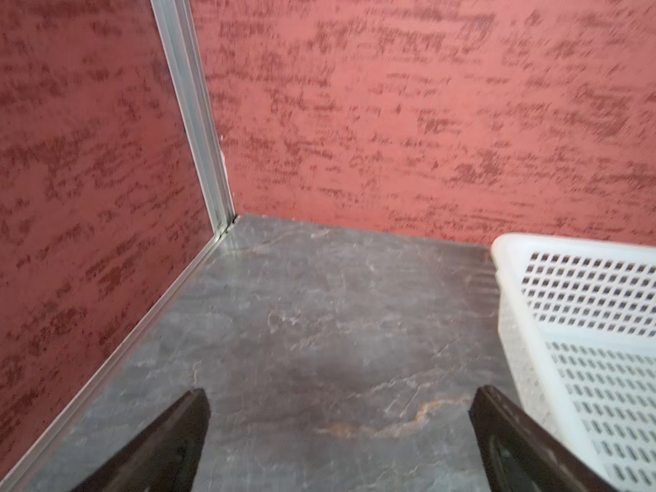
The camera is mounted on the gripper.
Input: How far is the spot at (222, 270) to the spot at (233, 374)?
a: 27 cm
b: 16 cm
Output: b
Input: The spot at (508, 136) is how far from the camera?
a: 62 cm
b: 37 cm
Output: b
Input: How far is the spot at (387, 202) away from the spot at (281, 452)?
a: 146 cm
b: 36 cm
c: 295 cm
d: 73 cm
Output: b
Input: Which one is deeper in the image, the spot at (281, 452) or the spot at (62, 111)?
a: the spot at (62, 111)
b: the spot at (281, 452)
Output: a
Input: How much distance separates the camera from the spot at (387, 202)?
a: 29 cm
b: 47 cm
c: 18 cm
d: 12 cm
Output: b
